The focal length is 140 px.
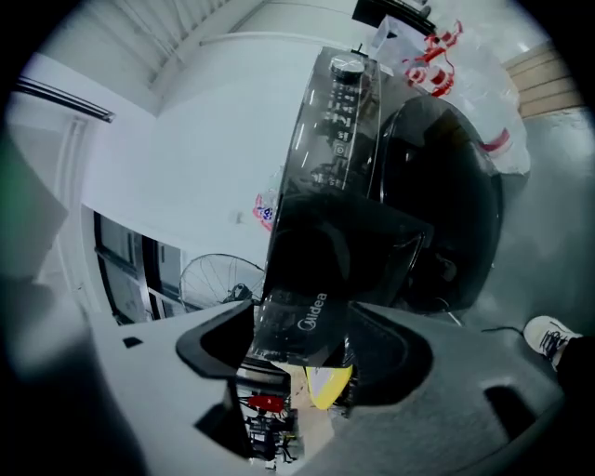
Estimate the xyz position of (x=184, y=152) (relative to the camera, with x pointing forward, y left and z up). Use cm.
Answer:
(88.1, 96.1, 70.2)

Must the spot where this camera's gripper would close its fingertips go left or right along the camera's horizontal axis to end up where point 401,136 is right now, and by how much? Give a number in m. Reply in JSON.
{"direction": "right", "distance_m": 0.174}

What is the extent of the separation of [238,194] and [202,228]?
0.42 metres

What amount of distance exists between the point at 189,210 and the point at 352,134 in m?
1.26

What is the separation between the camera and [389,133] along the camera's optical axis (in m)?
0.17

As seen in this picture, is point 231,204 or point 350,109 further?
point 231,204

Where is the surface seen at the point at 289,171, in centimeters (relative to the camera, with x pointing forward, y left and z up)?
(20.8, 1.4, 10.0)

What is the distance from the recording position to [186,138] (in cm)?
86.0

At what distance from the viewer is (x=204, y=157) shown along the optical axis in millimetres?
908

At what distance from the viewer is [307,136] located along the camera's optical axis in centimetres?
19.7

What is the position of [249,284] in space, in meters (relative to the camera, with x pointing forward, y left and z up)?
(1.071, 0.398, -0.399)

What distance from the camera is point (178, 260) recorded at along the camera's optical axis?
4.903 ft

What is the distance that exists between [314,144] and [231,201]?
95.6 cm

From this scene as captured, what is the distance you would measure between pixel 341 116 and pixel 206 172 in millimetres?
1125

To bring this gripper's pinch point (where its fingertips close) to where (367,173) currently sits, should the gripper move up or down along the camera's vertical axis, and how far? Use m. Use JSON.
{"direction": "up", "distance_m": 0.155}

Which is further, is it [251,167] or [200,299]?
[200,299]

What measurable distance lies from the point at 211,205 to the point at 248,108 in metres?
0.84

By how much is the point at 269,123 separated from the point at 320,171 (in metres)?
1.05

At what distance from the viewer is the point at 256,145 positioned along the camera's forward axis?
0.92 m

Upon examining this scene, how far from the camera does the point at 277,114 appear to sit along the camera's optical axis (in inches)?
34.62

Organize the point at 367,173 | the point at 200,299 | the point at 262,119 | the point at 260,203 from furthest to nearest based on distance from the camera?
the point at 200,299, the point at 262,119, the point at 260,203, the point at 367,173

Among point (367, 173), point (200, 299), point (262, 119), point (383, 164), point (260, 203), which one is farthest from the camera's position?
point (200, 299)

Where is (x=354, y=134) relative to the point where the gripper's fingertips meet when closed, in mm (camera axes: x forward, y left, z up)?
(87, -100, 221)

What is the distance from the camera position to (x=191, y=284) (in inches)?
55.57

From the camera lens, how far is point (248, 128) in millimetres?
889

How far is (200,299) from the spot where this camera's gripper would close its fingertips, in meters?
2.04

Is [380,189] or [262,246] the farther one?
[262,246]
